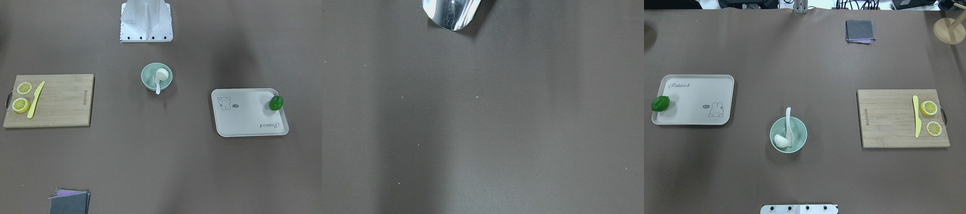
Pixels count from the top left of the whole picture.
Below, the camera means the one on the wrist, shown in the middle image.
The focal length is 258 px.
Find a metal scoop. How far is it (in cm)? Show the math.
Location: (453, 6)
Opposite edges: (423, 9), (477, 9)
Span in pixels = 477 − 423 = 54 px
Actual span ≈ 7.2 cm
Depth = focal length × actual span / span in pixels = 258 × 7.2 / 54 = 34.4 cm
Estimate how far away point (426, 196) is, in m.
0.357
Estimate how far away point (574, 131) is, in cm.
35.5
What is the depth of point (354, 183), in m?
0.357
